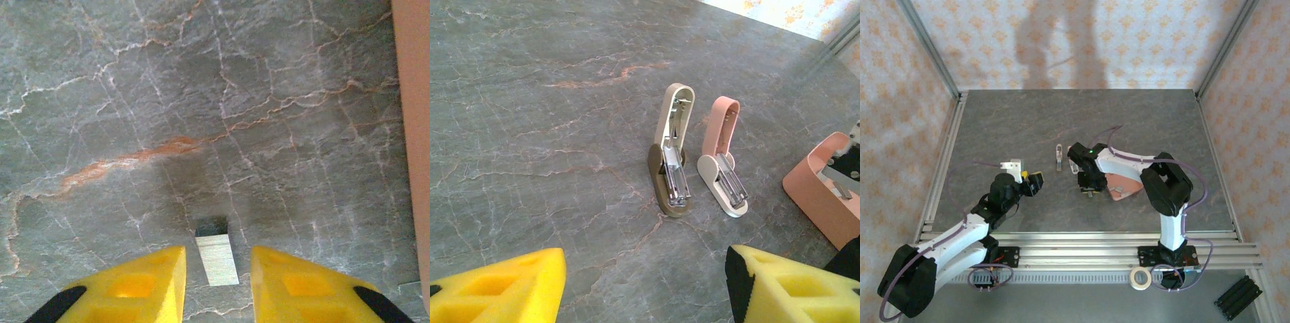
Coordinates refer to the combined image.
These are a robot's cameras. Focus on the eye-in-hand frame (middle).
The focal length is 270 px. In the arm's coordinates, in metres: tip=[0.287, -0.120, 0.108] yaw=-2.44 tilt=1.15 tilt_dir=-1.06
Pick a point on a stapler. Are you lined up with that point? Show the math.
Stapler: pixel (723, 171)
Where the gripper would land if lowered straight down: (585, 306)
Offset right in the image ≈ 0.113 m
Offset up in the image ≈ 0.119 m
Image right, in the arm's axes = (cos(yaw), sin(yaw)) = (cos(-2.44), sin(-2.44)) = (-0.764, -0.645)
Image up, in the arm's axes = (-sin(yaw), cos(yaw)) = (0.645, -0.764)
Move = offset right × image right + offset up × image up = 0.113 × (-0.764, -0.645) + 0.119 × (0.645, -0.764) = (-0.010, -0.164) m
Goal = tip + move = (0.287, -0.120) + (-0.010, -0.164) = (0.277, -0.284) m
Length of the move = √((-0.010)² + (-0.164)²) = 0.164 m
Lined up (within 0.02 m)? 0.164 ≥ 0.02, so no
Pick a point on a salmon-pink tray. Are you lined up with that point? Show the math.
Salmon-pink tray: pixel (823, 198)
Where the gripper would land if lowered straight down: (585, 306)
Offset right in the image ≈ 0.221 m
Offset up in the image ≈ 0.104 m
Image right, in the arm's axes = (cos(yaw), sin(yaw)) = (cos(-2.44), sin(-2.44)) = (-0.764, -0.645)
Image up, in the arm's axes = (-sin(yaw), cos(yaw)) = (0.645, -0.764)
Move = offset right × image right + offset up × image up = 0.221 × (-0.764, -0.645) + 0.104 × (0.645, -0.764) = (-0.102, -0.222) m
Goal = tip + move = (0.287, -0.120) + (-0.102, -0.222) = (0.185, -0.342) m
Length of the move = √((-0.102)² + (-0.222)²) = 0.244 m
Lined up (within 0.02 m)? 0.244 ≥ 0.02, so no
